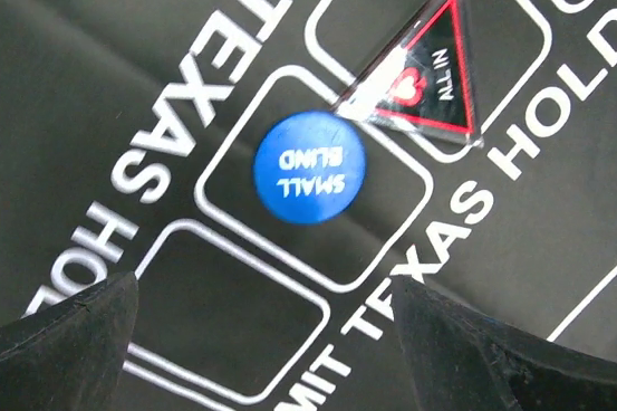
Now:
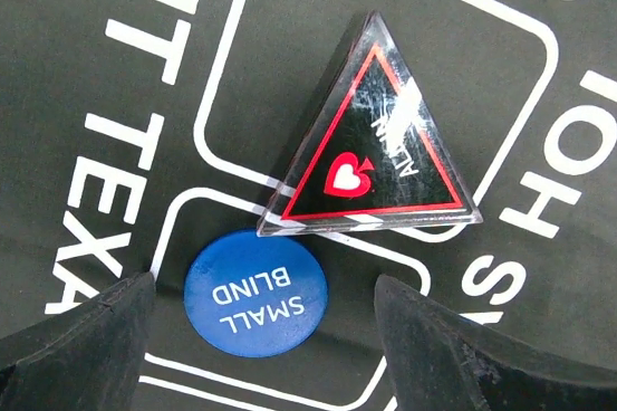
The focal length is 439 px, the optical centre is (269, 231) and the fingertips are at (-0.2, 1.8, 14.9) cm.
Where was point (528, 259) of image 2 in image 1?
[497, 192]
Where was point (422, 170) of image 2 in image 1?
[456, 97]
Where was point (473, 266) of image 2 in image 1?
[462, 187]
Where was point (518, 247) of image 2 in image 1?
[493, 180]
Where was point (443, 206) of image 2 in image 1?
[461, 128]
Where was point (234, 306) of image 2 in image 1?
[292, 173]
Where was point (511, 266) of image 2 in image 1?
[485, 194]
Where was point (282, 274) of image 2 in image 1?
[336, 155]
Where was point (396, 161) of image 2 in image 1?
[441, 86]
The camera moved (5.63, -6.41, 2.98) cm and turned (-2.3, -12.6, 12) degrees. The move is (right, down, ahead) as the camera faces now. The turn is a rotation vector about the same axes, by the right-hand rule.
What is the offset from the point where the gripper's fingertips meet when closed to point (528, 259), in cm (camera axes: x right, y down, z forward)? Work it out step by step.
Same point in image 1: (497, 192)
Lens distortion: small
Without the rotation = (497, 192) rotated by (2.3, 12.6, -12) degrees = (621, 101)
Parallax in y = 101 - 259 = -158 px
Pixels from centre = 101 - 231 = -130 px
Depth = (focal length · move down - pixels from centre · move ahead) / parallax = (439 · (-6.41) - (-130) · 2.98) / (-158) = (-2813.99 - (-387.4)) / (-158) = -2426.59 / (-158) = 15.4 cm
Right of the camera = (x - centre x) · depth / focal length = (528 - 269) · 15.4 / 439 = 9.1 cm
Down from the camera = (y - centre y) · depth / focal length = (259 - 231) · 15.4 / 439 = 1.0 cm
From the fingertips = (right, down, depth) - fingertips = (9.1, 1.0, 15.4) - (-0.2, 1.8, 14.9) = (9.3, -0.8, 0.5) cm
Would the fingertips close on that exact spot? no
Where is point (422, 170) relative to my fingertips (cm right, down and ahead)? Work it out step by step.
Same point in image 1: (456, 97)
Lens distortion: small
Without the rotation = (456, 97) rotated by (2.3, 12.6, -12) degrees = (547, 7)
Parallax in y = 7 - 170 = -163 px
Pixels from centre = 7 - 231 = -224 px
Depth = (focal length · move down - pixels from centre · move ahead) / parallax = (439 · (-6.41) - (-224) · 2.98) / (-163) = (-2813.99 - (-667.52)) / (-163) = -2146.47 / (-163) = 13.2 cm
Right of the camera = (x - centre x) · depth / focal length = (422 - 269) · 13.2 / 439 = 4.6 cm
Down from the camera = (y - centre y) · depth / focal length = (170 - 231) · 13.2 / 439 = -1.8 cm
From the fingertips = (right, down, depth) - fingertips = (4.6, -1.8, 13.2) - (-0.2, 1.8, 14.9) = (4.8, -3.6, -1.7) cm
Would the fingertips close on that exact spot? no
